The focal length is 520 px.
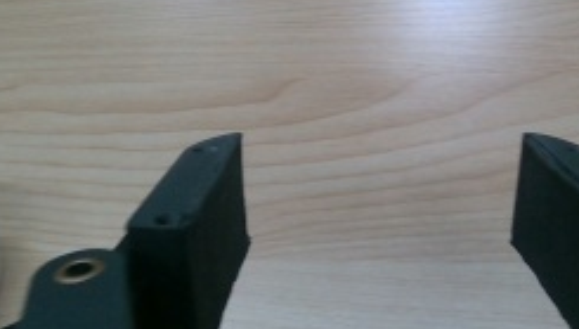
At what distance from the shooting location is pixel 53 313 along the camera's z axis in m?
0.06

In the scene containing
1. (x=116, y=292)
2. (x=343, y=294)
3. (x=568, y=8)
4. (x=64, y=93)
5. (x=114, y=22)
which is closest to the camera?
(x=116, y=292)

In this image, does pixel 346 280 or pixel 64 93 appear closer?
pixel 346 280

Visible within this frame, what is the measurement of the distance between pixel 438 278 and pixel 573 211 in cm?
8.5

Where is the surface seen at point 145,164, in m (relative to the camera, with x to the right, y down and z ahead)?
(-0.056, 0.000, 0.209)

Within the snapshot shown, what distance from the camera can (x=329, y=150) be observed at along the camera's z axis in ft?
0.64

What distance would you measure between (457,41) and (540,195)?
0.15 metres

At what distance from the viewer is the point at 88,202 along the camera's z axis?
0.20 m

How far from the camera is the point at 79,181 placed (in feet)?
0.69

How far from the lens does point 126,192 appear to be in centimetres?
20.2

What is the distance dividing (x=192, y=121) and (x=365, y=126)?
0.238 ft

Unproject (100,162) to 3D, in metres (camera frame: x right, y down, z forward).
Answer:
(-0.075, -0.001, 0.215)

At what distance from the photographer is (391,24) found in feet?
0.77

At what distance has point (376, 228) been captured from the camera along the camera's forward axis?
0.17m

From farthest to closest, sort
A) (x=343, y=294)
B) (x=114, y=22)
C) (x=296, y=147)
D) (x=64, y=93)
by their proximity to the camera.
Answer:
1. (x=114, y=22)
2. (x=64, y=93)
3. (x=296, y=147)
4. (x=343, y=294)

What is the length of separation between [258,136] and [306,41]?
0.06 metres

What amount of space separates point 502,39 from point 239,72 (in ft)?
0.39

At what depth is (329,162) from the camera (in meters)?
0.19

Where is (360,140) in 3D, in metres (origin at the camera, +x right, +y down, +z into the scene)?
(0.028, -0.009, 0.197)

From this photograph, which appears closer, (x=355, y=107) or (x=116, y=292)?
(x=116, y=292)

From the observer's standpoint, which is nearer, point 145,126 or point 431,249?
point 431,249

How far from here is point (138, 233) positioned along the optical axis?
0.228 ft

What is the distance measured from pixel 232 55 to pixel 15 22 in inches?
5.35
